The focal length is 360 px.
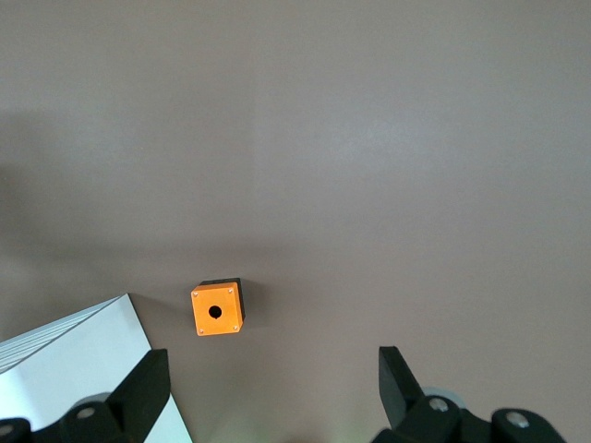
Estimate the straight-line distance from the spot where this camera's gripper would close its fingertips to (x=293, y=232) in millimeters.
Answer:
471

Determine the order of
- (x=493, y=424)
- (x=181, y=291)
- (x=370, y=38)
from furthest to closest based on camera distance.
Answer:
(x=181, y=291) → (x=370, y=38) → (x=493, y=424)

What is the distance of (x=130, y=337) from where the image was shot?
60.7 cm

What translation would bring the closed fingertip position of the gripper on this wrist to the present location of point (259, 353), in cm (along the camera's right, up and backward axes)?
(-6.1, -18.3, -49.7)

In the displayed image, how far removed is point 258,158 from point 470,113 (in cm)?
36.9

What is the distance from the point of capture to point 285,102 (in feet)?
1.992

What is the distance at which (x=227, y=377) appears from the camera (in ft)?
2.193

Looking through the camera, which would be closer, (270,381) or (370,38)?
(370,38)

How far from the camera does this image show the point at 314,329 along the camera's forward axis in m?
0.653

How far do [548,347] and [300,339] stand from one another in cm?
45.1

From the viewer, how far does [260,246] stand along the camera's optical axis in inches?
25.09

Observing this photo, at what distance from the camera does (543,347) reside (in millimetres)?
645

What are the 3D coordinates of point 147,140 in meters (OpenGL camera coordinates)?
(-0.262, 0.144, -0.621)

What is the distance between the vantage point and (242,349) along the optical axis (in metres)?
0.661

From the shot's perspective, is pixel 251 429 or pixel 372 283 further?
pixel 251 429

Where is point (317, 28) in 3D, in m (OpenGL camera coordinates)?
(0.033, 0.324, -0.591)

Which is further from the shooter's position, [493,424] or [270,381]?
[270,381]

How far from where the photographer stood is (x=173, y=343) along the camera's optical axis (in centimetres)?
66.3

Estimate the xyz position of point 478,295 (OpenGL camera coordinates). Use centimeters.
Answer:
(32.5, -13.1, -63.7)

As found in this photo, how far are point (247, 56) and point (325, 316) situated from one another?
0.472m

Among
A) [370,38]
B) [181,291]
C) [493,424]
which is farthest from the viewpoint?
[181,291]

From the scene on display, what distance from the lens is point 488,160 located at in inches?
23.96

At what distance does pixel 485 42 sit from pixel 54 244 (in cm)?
82.8

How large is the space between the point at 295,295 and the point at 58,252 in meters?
0.441

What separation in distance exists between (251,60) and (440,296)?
1.730 feet

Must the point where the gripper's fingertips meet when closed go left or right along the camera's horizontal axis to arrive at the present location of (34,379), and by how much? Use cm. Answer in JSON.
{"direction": "left", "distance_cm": 28.3}

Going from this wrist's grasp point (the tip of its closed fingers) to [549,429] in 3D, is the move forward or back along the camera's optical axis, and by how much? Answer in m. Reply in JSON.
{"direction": "back", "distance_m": 0.074}
